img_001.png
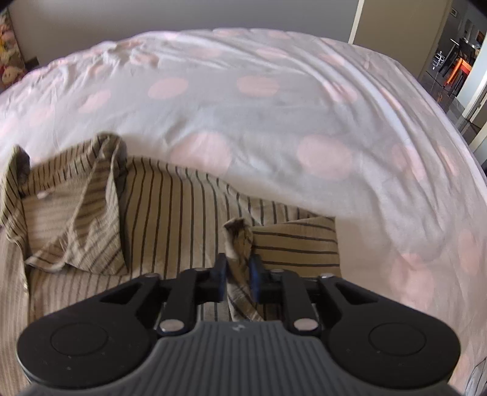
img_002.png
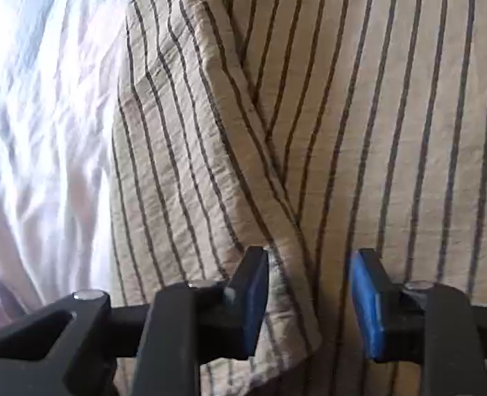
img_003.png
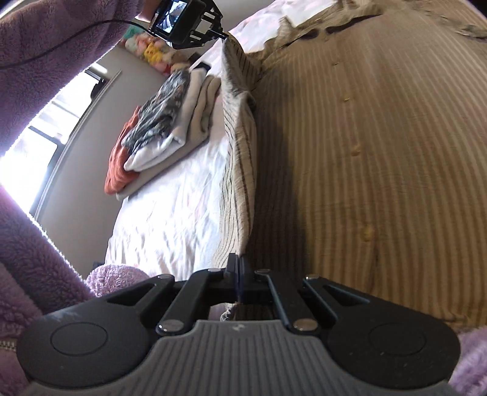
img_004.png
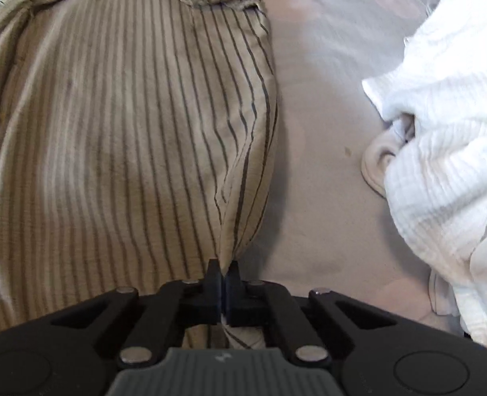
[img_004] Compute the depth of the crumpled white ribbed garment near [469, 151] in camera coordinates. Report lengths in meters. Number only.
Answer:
0.131
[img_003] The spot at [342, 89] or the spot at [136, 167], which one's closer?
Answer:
spot at [342, 89]
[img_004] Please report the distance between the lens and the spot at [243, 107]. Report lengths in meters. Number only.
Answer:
0.241
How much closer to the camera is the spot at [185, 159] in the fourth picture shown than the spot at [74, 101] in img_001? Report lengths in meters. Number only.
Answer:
0.111
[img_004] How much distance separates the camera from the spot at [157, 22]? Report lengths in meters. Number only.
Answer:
0.292
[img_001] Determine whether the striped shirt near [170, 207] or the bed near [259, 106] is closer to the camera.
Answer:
striped shirt
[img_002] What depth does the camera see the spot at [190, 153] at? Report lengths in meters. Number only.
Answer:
0.227
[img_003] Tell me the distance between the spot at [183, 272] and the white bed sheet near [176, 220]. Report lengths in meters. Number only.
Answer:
0.135
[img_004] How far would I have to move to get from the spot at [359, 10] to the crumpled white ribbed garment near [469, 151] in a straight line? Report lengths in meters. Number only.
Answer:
0.256
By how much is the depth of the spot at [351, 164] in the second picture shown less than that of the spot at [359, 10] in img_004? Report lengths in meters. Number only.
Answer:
0.089
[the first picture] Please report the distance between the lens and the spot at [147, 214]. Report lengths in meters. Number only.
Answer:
0.216
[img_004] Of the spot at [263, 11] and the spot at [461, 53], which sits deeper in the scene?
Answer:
spot at [263, 11]
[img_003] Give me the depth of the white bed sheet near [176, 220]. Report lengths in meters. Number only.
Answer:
0.490
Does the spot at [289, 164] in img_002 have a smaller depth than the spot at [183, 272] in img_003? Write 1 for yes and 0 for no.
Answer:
1
